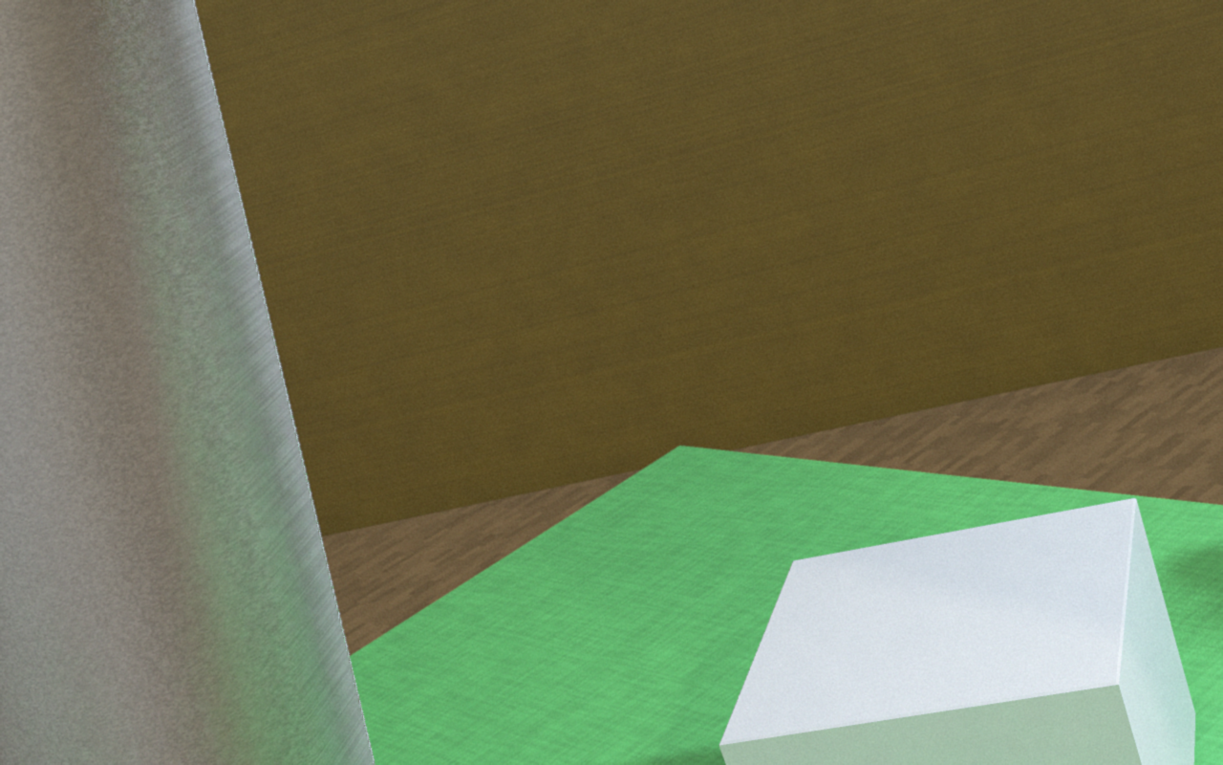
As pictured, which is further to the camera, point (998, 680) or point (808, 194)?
point (808, 194)

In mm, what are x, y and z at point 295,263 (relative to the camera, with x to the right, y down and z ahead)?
(-573, -216, 3810)

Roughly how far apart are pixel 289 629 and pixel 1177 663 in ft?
1.814

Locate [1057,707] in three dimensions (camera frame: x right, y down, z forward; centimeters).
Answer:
(14.3, 10.4, 67.2)

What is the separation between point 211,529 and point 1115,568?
0.497 meters

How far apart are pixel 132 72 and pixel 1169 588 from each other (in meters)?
0.713

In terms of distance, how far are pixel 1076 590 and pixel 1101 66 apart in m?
2.709

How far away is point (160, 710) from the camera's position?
0.297 meters

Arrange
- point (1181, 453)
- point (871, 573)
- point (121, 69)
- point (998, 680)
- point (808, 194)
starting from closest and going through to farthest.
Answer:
point (121, 69)
point (998, 680)
point (871, 573)
point (1181, 453)
point (808, 194)

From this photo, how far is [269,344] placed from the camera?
0.312 m

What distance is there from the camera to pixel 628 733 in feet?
3.120

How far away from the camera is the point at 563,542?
119.4 centimetres

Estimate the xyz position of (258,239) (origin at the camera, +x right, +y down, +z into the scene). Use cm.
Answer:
(-64.1, -25.9, 381.0)

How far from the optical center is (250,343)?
306mm

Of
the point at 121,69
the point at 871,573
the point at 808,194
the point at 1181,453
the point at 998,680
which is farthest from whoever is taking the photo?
the point at 808,194

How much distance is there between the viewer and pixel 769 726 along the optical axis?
711mm

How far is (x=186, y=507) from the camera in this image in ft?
0.965

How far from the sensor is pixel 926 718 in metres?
0.686

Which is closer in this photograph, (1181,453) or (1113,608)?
(1113,608)

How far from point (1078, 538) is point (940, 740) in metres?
0.116

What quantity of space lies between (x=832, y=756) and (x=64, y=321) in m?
0.468

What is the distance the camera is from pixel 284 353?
3889mm

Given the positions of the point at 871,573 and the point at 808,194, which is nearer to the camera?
the point at 871,573
